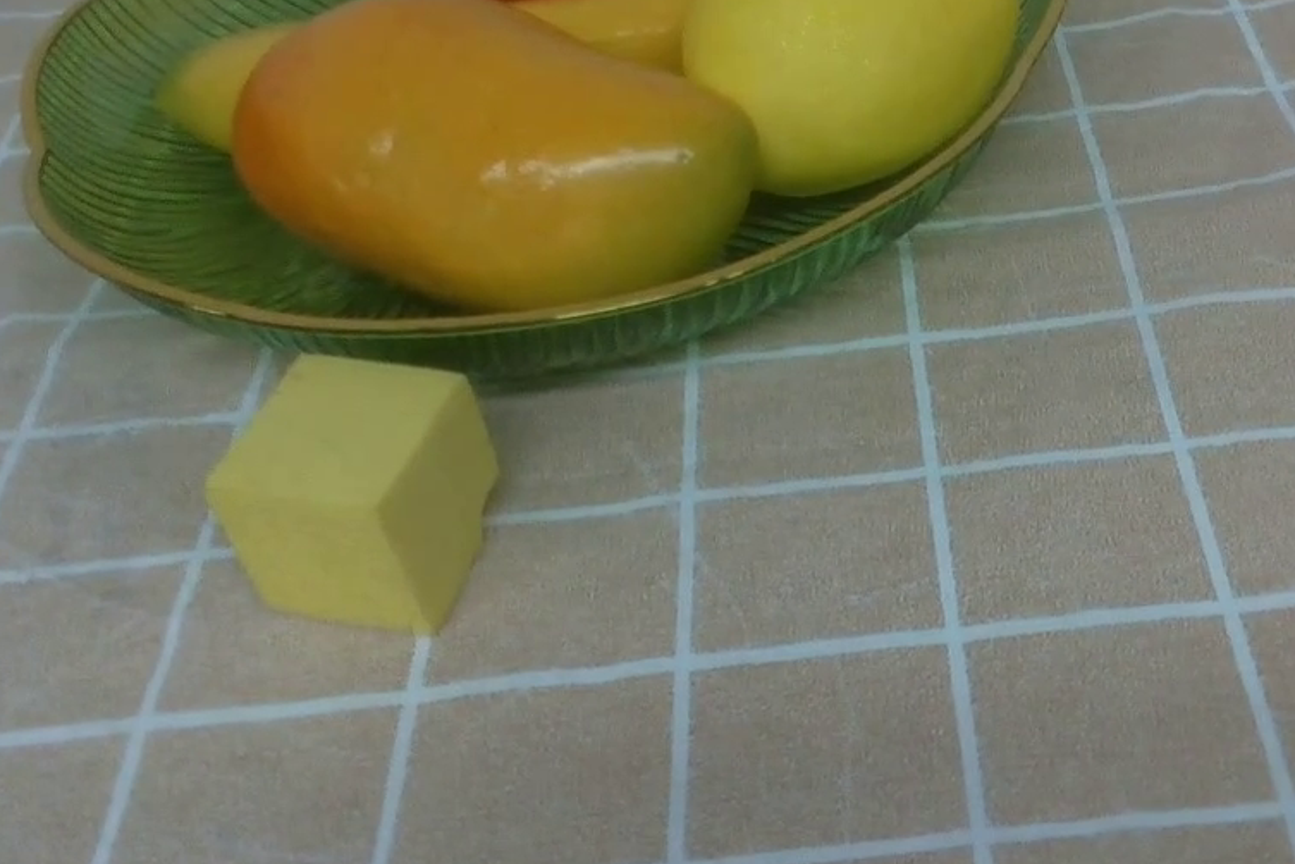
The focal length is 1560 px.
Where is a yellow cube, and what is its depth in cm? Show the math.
Position in the image: (353, 487)
Endpoints: (214, 469), (486, 512)
Span in the image = √((486 - 214)² + (512 - 469)²) = 275 px
Real span ≈ 4.8 cm
Distance from the camera = focal length · real span / span in the image = 1560 · 4.8 / 275 = 27.2 cm
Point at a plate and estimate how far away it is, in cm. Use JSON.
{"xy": [140, 188], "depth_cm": 36.6}
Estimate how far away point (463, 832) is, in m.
0.256
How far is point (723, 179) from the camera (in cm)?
31.4
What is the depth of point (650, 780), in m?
0.259
